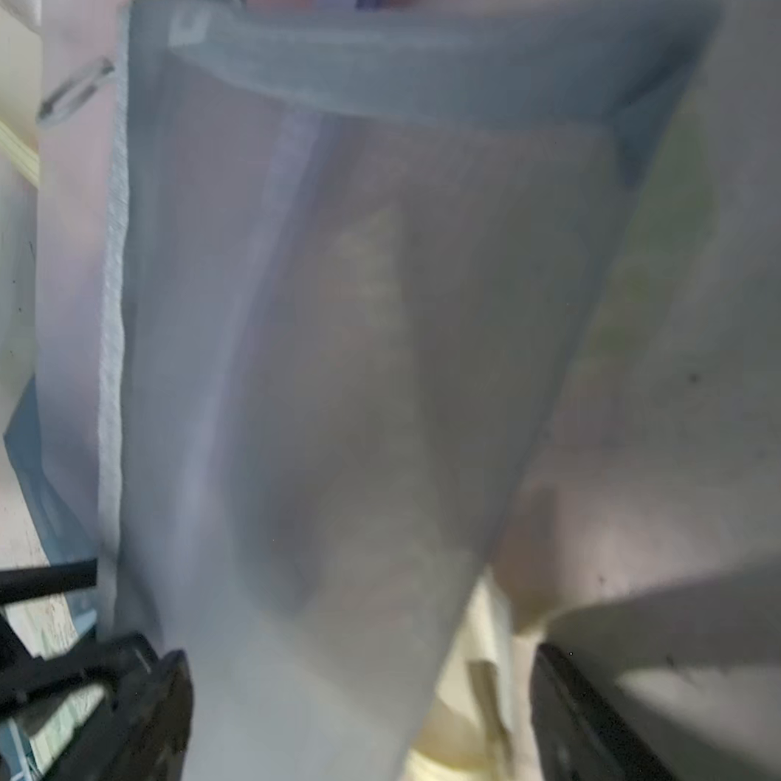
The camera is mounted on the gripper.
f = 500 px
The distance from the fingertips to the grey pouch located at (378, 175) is 8.3 centimeters.
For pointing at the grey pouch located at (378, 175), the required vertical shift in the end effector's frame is up.
